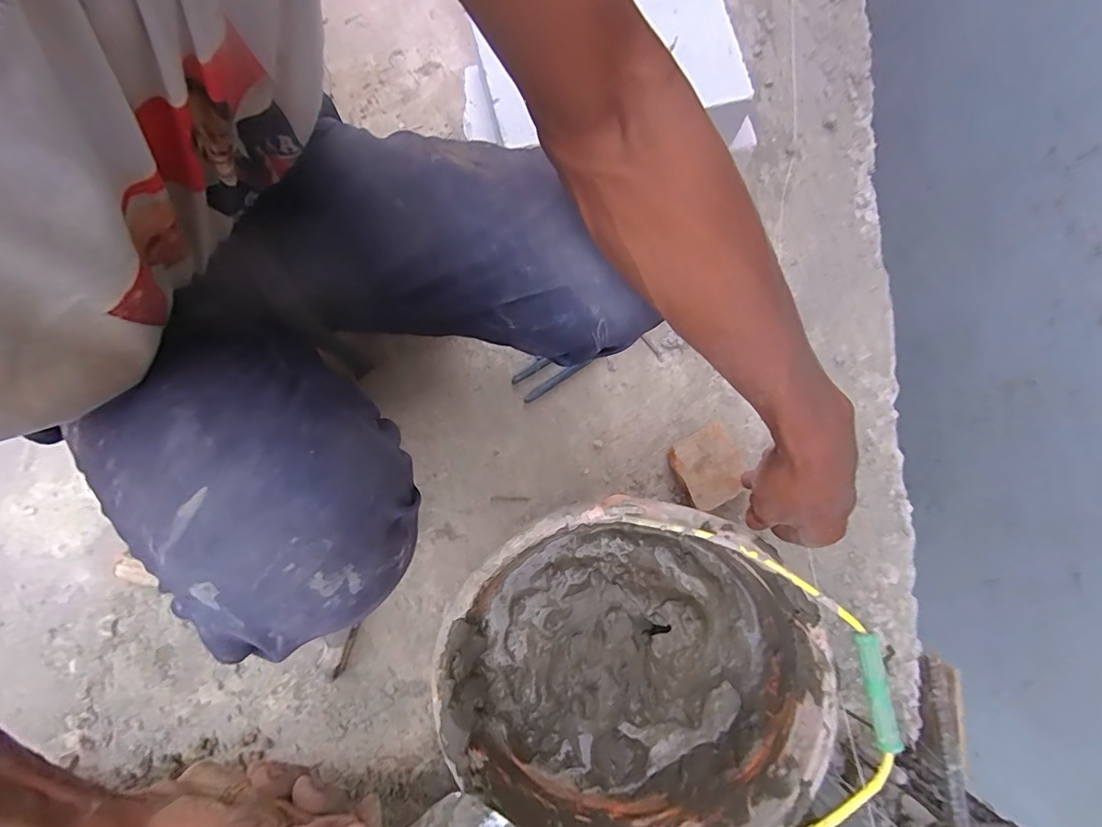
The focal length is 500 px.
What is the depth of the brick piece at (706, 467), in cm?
58.7
